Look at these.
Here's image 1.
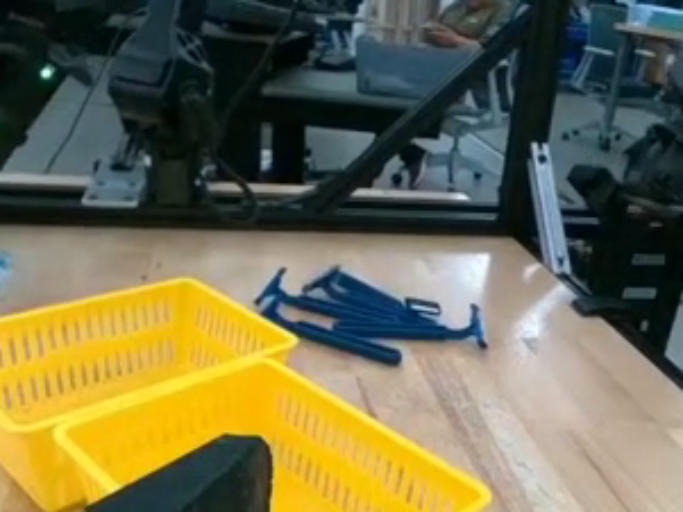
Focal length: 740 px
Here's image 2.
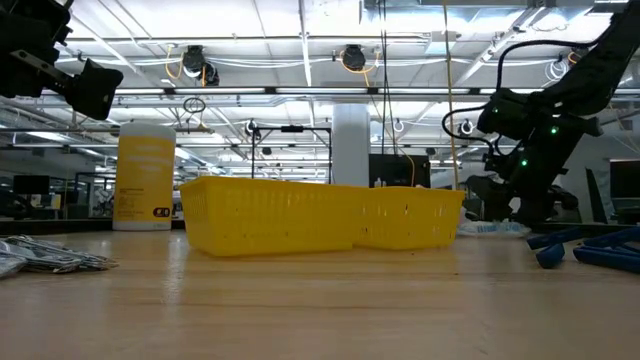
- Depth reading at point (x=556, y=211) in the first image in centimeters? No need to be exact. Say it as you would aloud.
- Seventy-four centimetres.
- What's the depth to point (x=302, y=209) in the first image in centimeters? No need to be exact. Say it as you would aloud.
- Seventy-seven centimetres.
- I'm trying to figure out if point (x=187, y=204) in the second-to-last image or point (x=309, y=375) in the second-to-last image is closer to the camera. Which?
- Point (x=309, y=375) in the second-to-last image.
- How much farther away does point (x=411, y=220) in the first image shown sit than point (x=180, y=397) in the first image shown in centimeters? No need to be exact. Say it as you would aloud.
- Forty-two centimetres.
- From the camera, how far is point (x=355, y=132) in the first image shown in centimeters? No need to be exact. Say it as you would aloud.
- One hundred thirty-four centimetres.
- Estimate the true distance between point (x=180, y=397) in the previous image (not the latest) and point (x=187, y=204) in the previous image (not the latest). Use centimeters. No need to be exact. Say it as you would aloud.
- Forty-two centimetres.
